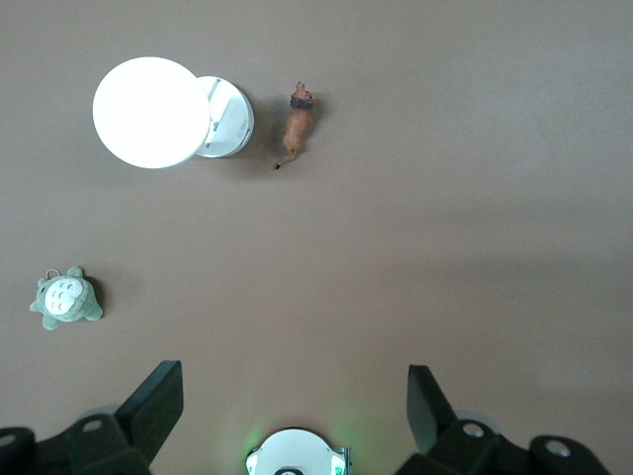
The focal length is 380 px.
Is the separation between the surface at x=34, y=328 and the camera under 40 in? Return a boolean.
True
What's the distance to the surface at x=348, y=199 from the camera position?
625 mm
